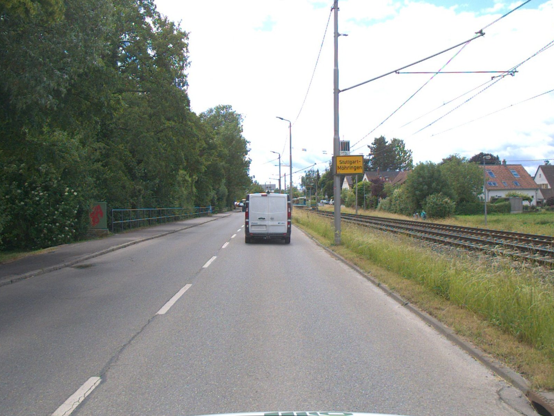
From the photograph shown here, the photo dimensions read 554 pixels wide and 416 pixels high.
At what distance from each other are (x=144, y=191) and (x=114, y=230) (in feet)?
33.6

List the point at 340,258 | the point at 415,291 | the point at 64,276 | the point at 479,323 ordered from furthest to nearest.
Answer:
the point at 340,258 > the point at 64,276 > the point at 415,291 > the point at 479,323

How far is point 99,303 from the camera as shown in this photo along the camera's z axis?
8.88 meters

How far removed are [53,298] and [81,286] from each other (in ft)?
4.87

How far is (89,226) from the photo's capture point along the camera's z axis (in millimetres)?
26530

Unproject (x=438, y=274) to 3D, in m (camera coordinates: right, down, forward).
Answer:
(2.66, 1.03, 9.19)

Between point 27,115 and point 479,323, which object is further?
point 27,115

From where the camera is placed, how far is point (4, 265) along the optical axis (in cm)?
1545

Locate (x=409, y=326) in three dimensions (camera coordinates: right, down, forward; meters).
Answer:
(1.69, 1.44, 7.13)

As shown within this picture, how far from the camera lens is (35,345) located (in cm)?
628

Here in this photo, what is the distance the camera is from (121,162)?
127ft

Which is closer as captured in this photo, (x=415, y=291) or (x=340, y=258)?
(x=415, y=291)

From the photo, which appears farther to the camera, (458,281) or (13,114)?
(13,114)

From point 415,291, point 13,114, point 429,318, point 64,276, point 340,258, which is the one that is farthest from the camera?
point 340,258

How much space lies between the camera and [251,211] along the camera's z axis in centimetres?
2135

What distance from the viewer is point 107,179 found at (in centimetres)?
2975

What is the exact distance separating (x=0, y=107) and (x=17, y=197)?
7.91m

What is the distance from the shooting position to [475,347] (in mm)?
6001

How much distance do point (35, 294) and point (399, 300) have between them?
6.43 m

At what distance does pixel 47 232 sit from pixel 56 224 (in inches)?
23.7

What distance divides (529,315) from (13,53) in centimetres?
1125

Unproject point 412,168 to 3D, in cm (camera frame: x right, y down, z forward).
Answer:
(1832, -507, 7517)

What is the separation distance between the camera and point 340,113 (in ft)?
65.8
